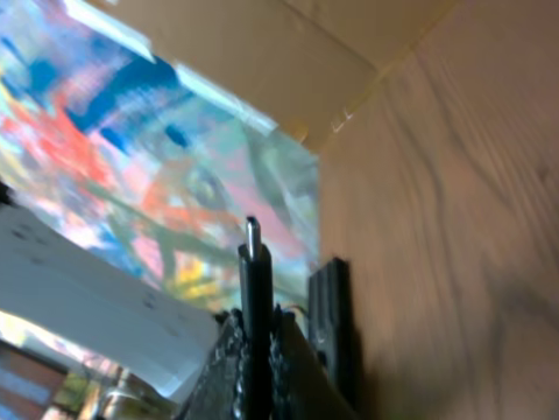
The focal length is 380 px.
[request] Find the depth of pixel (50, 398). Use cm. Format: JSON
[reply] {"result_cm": 153.6}
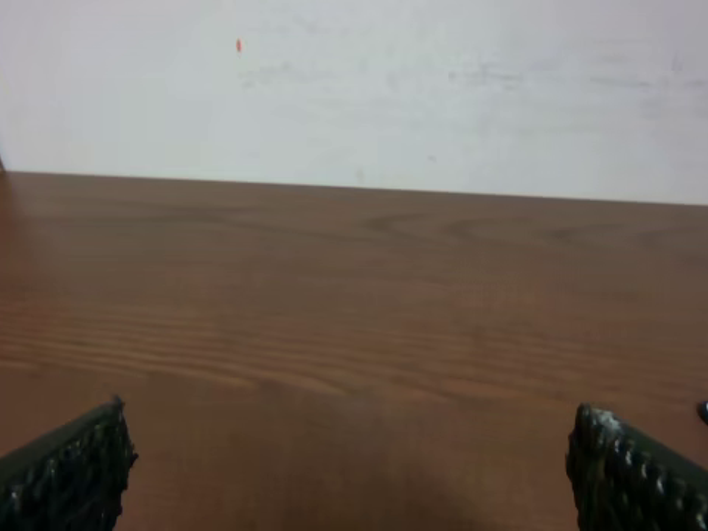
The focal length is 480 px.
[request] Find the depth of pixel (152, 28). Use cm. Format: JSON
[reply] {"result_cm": 55.2}
